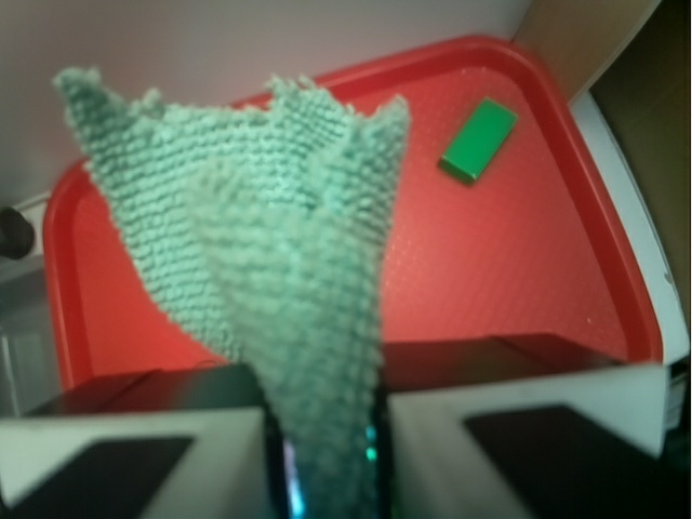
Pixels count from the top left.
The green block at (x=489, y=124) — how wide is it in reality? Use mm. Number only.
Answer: 30
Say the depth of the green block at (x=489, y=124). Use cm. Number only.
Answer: 25.7
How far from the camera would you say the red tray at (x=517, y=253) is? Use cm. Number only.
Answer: 25.0
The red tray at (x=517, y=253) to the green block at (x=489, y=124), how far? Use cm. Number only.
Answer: 9.7
